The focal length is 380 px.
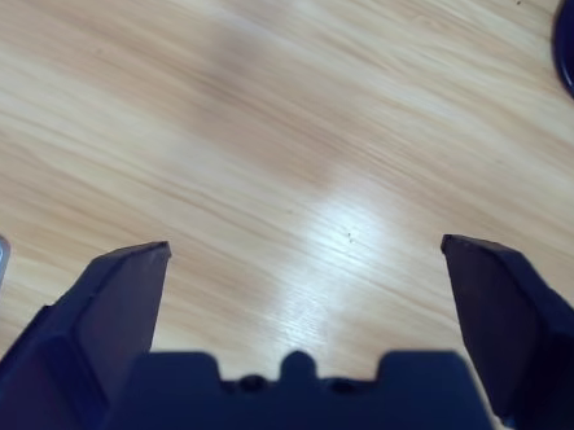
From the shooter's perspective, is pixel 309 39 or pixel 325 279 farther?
pixel 325 279

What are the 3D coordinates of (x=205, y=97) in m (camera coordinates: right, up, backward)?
(-0.060, 0.086, -0.298)

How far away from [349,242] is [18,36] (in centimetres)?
28.6

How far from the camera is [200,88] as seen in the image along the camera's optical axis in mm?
297

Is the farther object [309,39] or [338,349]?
[338,349]

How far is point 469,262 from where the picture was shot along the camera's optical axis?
0.109 meters

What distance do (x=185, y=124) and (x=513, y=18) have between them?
0.248 m

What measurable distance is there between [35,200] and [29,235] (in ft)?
0.097

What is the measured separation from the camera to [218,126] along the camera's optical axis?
300mm

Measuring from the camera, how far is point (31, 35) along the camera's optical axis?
296 mm

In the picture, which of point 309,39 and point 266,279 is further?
point 266,279

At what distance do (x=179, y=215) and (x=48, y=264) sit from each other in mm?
117

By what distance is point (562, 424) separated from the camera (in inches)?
2.76

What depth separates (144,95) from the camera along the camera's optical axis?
29.9cm

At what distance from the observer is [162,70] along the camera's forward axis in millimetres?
296

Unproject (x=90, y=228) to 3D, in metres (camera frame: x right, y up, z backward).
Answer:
(-0.157, -0.011, -0.311)

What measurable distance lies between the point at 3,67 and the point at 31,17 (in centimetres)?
4.2

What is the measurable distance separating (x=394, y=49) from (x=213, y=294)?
9.13 inches

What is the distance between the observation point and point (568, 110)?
292mm

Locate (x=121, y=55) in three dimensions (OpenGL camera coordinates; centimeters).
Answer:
(-11.9, 11.4, -29.6)

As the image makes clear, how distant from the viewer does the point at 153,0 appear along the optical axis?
291mm
